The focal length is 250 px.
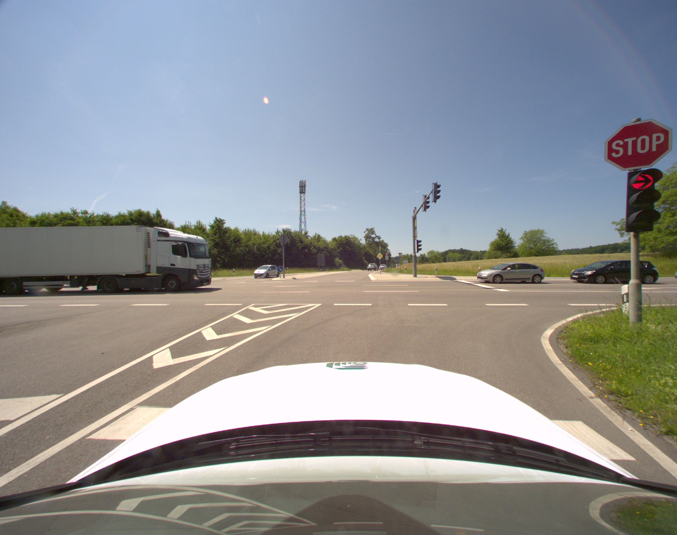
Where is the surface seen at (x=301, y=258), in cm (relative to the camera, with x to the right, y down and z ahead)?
(-1034, -176, 6256)

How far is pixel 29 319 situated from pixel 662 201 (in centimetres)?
5399

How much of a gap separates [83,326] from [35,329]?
38.4 inches

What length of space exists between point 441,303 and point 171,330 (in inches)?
351

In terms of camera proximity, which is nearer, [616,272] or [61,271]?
[61,271]

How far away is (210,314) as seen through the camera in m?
8.36

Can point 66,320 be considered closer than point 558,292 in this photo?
Yes

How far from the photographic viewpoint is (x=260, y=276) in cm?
2796

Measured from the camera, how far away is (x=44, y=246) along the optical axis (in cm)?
1509

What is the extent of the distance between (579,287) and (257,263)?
51.8 meters

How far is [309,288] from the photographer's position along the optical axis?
16131 millimetres

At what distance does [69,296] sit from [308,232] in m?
58.0

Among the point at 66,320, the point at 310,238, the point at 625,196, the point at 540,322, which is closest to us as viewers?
the point at 625,196

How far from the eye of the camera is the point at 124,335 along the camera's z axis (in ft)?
19.0

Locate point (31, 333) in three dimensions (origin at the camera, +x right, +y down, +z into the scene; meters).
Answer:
(-7.58, 1.61, 6.17)

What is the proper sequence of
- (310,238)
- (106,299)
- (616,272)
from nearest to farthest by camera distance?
(106,299) < (616,272) < (310,238)

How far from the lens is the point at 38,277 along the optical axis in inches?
641

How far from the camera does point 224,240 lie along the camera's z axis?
51.0m

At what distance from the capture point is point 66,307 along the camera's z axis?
10.2 m

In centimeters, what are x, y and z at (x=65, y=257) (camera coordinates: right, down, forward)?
(-1663, -47, 1514)

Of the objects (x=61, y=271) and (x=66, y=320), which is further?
(x=61, y=271)

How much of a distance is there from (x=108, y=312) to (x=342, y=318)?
8.44 metres

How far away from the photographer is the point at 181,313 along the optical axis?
852 cm
